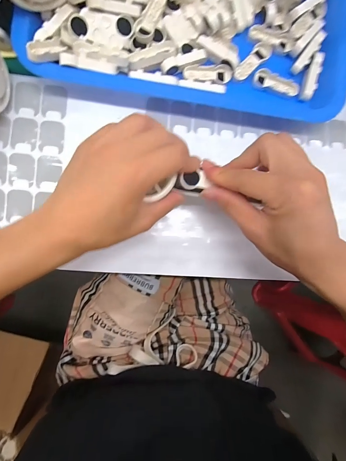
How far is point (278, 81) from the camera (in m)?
0.275
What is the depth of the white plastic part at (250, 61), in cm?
27.8
